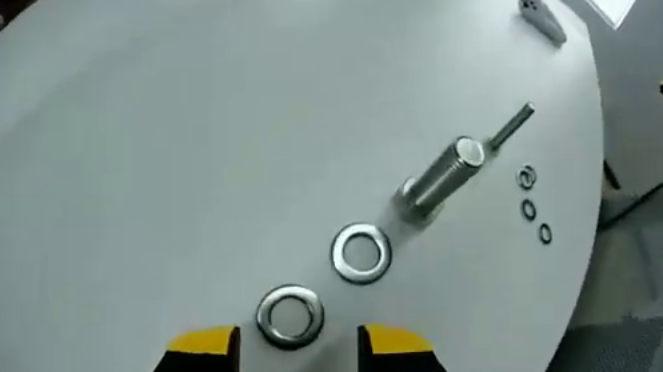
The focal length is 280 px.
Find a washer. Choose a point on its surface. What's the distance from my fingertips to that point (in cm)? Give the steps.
Where the fingertips would meet: pixel (288, 312), depth ≈ 12.4 cm
Washer: pixel (351, 274), depth ≈ 15.3 cm
Ahead = object depth - fingertip depth = 15.3 - 12.4 = 2.9 cm
Right of the fingertips ≈ 3.5 cm
Down from the fingertips ≈ -1.1 cm
Distance = √(ahead² + right² + down²) = √(2.9² + 3.5² + (-1.1)²) = 4.7 cm
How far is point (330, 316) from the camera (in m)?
0.14
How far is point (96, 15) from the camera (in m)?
0.27
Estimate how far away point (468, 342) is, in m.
0.14
